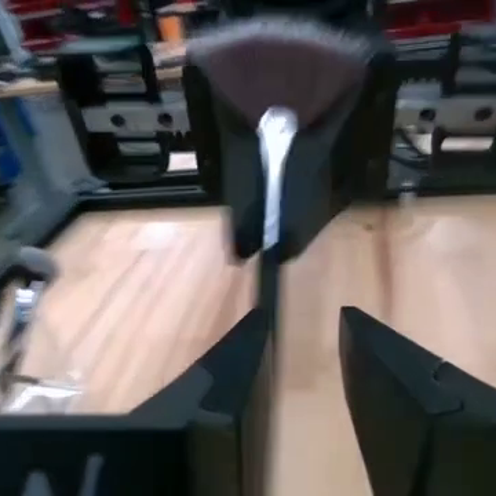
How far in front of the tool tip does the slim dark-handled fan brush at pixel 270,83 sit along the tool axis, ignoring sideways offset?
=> ~6.4 cm
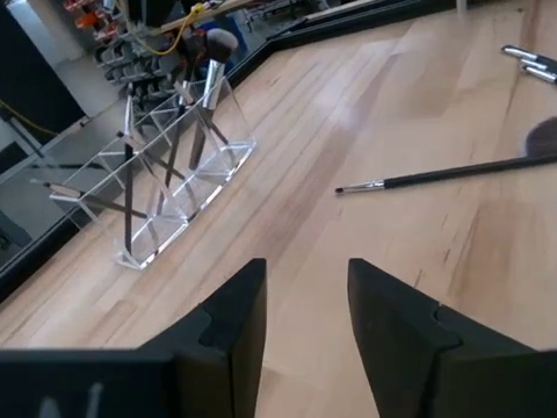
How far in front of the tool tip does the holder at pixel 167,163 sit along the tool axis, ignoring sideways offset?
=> ~23.3 cm
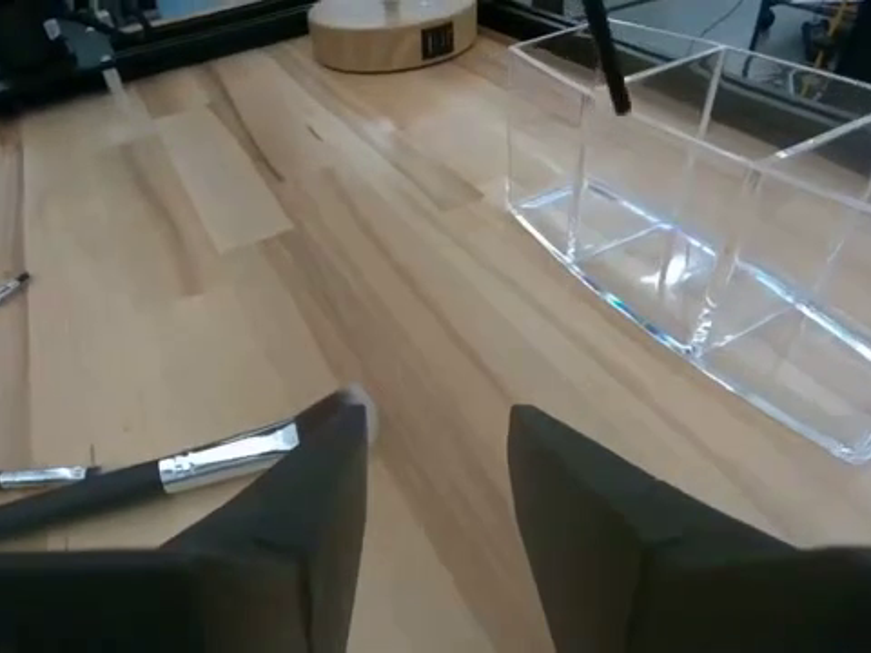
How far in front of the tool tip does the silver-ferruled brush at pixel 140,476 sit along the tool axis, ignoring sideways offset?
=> ~6.6 cm
